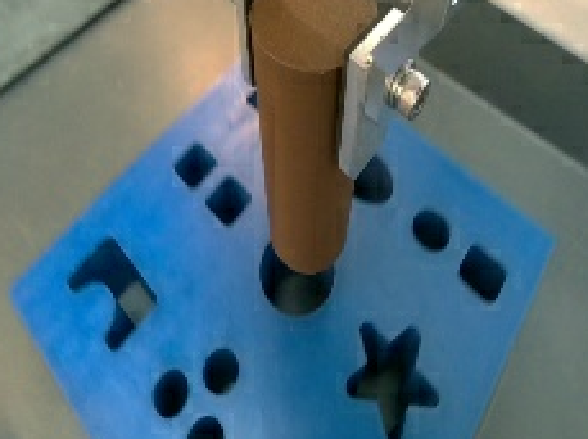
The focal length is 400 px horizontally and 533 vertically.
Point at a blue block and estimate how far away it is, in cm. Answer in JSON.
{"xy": [152, 317], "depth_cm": 21.8}
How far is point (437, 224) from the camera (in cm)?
24.6
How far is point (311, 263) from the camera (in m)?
0.176
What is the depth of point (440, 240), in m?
0.248
